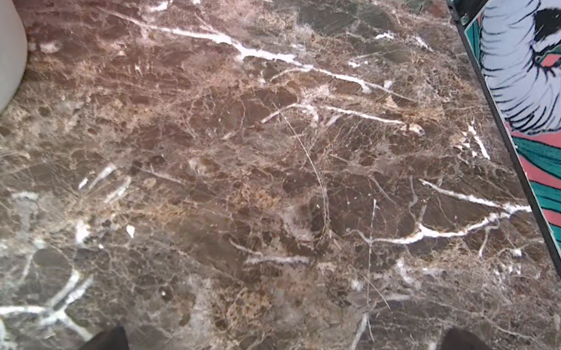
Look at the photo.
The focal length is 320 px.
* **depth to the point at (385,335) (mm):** 233
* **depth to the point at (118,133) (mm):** 256
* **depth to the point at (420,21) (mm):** 405
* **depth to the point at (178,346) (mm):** 205
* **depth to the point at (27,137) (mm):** 240
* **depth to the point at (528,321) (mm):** 261
